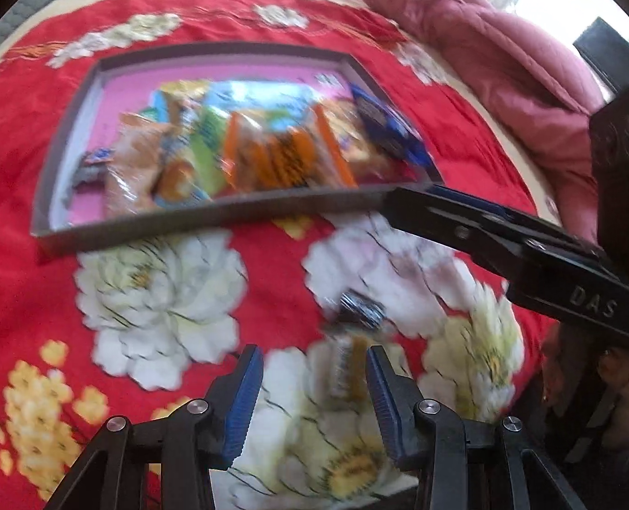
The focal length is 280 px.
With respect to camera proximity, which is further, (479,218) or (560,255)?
(479,218)

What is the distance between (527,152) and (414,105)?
370 mm

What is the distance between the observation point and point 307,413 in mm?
138

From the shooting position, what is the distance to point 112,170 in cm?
13.1

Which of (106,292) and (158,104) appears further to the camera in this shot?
(158,104)

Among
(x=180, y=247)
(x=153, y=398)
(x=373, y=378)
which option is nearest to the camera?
(x=373, y=378)

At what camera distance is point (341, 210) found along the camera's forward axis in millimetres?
203

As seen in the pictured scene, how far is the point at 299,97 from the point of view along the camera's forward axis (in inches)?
10.28

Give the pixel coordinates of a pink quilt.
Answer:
[483,55]

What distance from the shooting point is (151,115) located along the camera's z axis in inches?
7.74

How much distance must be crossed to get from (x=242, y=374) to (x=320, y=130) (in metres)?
0.156

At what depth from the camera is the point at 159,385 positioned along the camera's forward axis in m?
0.122

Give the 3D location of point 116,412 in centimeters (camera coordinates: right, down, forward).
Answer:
(-10.4, 7.9, 10.4)

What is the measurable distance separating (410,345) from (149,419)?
164mm

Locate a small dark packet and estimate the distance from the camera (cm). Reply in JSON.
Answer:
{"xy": [362, 307], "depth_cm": 16.4}

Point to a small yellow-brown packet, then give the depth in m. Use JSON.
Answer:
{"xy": [346, 369], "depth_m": 0.136}

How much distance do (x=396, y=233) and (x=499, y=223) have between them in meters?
0.127

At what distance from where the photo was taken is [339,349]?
0.451ft

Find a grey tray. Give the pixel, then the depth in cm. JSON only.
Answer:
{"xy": [212, 214], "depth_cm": 15.4}

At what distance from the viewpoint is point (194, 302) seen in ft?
0.487

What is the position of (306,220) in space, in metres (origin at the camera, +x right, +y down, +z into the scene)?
(-0.005, -0.024, 0.194)
